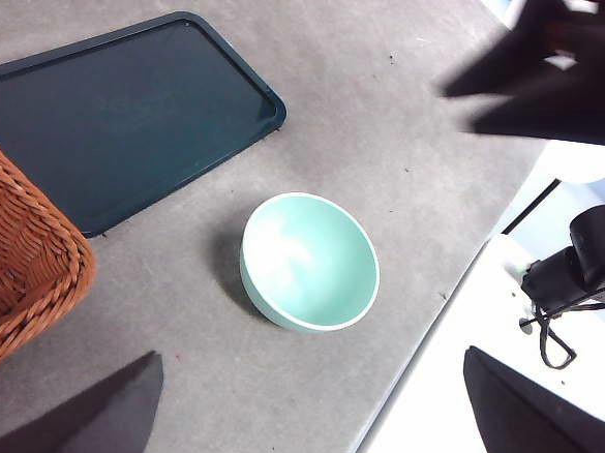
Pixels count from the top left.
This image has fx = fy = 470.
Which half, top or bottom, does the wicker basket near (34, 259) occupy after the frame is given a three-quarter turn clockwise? bottom
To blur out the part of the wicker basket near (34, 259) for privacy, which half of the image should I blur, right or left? left
